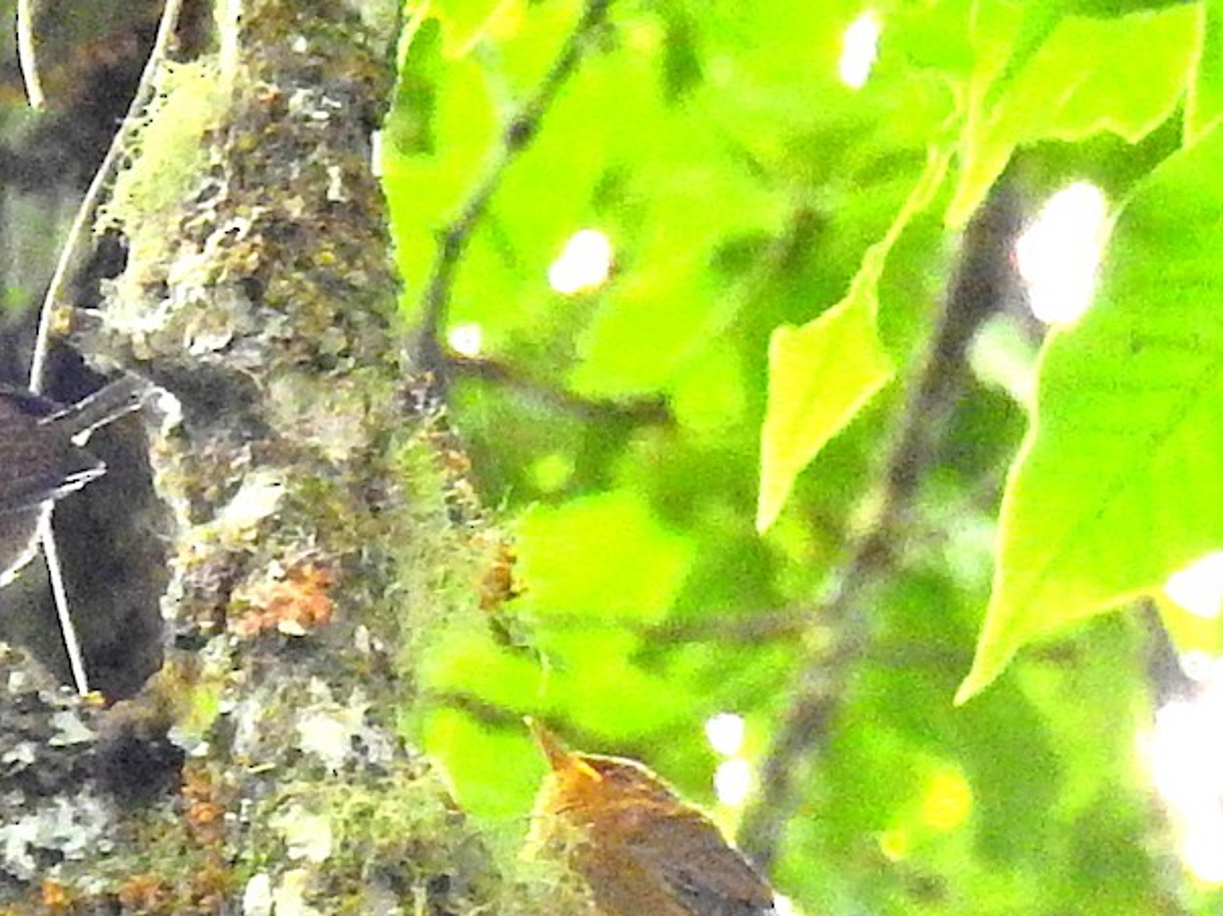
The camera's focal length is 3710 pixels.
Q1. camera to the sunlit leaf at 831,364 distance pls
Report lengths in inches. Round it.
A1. 26 inches

